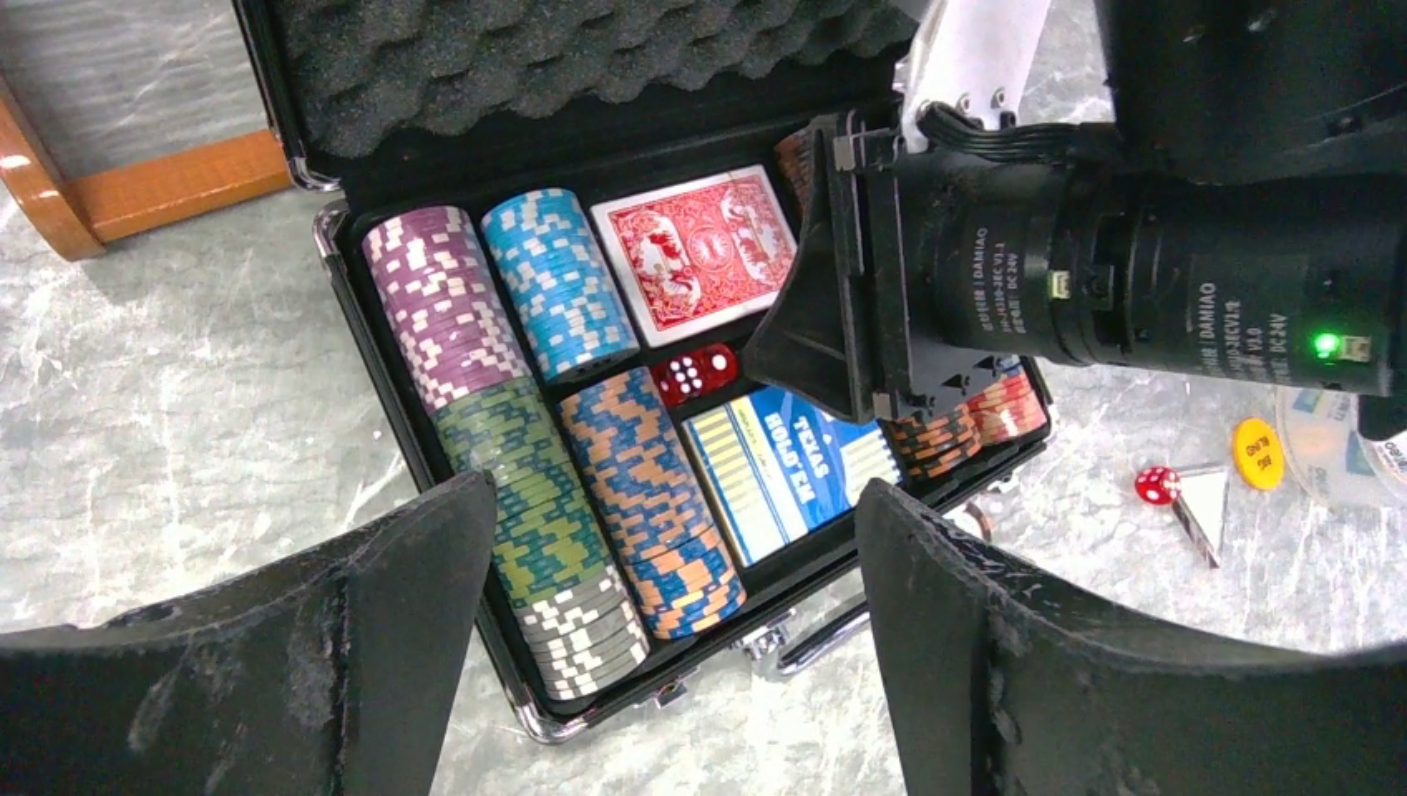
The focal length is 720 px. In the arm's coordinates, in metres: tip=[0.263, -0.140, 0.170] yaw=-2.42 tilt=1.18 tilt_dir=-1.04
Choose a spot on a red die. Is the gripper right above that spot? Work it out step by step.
Red die: at (1160, 481)
Where the gripper would land: (549, 525)
Offset right in the picture ≈ 0.375 m
Offset up in the picture ≈ 0.044 m
Picture right, in the arm's axes = (cos(yaw), sin(yaw)) = (cos(-2.42), sin(-2.42)) = (-0.751, -0.661)
Picture up, in the arm's axes = (-sin(yaw), cos(yaw)) = (0.661, -0.751)
Move = offset right × picture right + offset up × picture up = 0.375 × (-0.751, -0.661) + 0.044 × (0.661, -0.751) = (-0.253, -0.281) m
Target = tip + move = (0.263, -0.140) + (-0.253, -0.281) = (0.010, -0.421) m
Distance to move = √((-0.253)² + (-0.281)²) = 0.378 m
Lined up (within 0.02 m)? 0.378 ≥ 0.02, so no
